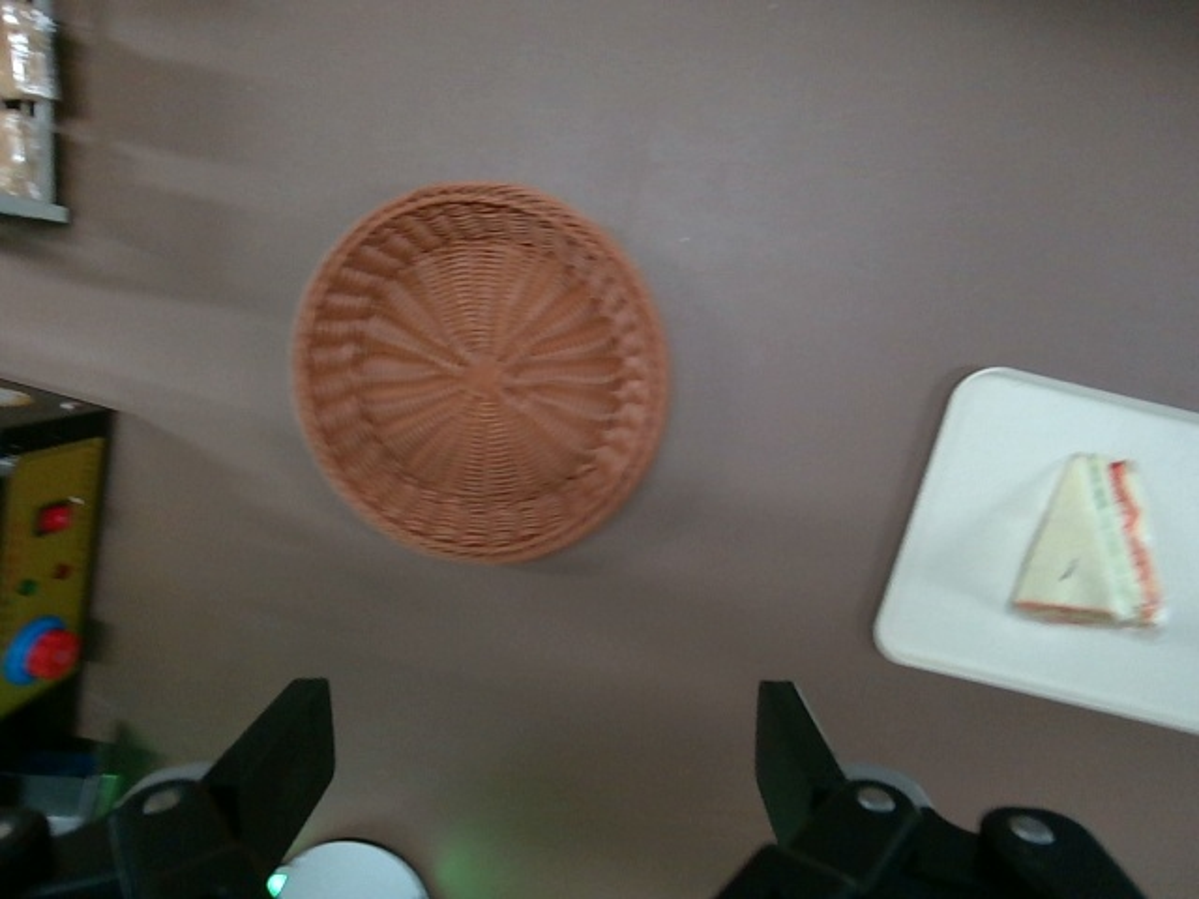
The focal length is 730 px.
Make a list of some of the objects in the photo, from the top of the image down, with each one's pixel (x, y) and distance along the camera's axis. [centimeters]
gray metal rack: [44, 113]; 56.2 cm
brown wicker basket: [480, 371]; 60.0 cm
white rectangular tray: [1005, 437]; 60.0 cm
yellow control box: [53, 448]; 57.1 cm

